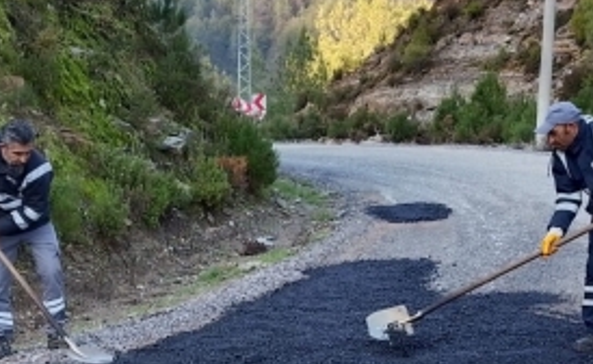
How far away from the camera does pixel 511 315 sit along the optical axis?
7264 mm

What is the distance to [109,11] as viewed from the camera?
14.4 m

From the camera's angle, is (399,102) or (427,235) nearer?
(427,235)

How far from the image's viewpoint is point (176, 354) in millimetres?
6606

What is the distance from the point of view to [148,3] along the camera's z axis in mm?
15316

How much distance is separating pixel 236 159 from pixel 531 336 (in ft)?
24.2

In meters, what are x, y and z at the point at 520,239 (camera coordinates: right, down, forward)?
(2.21, 0.57, 10.42)

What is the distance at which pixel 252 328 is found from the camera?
7.21 meters

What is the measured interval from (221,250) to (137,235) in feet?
3.56

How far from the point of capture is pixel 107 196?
10675mm

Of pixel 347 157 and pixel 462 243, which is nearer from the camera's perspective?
pixel 462 243

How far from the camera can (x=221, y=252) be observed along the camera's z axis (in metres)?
11.6

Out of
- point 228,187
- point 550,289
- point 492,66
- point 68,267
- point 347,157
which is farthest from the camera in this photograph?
point 492,66

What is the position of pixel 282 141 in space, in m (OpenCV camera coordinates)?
(-0.41, -1.17, 31.93)

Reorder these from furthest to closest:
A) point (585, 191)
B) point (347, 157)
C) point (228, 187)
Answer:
1. point (347, 157)
2. point (228, 187)
3. point (585, 191)

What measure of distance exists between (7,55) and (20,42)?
388mm

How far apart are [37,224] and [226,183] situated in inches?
207

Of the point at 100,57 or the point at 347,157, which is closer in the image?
the point at 100,57

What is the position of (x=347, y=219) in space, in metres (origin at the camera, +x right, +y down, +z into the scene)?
(0.62, 0.46, 12.92)

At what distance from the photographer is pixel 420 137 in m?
27.6

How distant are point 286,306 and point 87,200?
10.7 feet

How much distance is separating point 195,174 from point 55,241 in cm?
501

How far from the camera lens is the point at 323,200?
15.0m
